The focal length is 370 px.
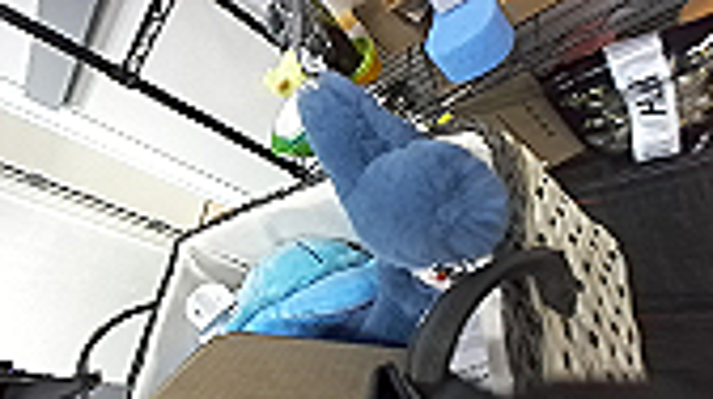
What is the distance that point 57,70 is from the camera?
0.780 meters

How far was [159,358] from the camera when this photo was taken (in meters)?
0.362

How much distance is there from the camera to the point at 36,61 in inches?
30.45

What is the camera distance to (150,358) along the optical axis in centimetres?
36.1

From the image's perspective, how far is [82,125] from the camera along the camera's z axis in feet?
3.098

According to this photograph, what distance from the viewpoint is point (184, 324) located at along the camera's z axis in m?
0.384

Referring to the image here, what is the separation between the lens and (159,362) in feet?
1.184

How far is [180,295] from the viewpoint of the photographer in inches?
15.62
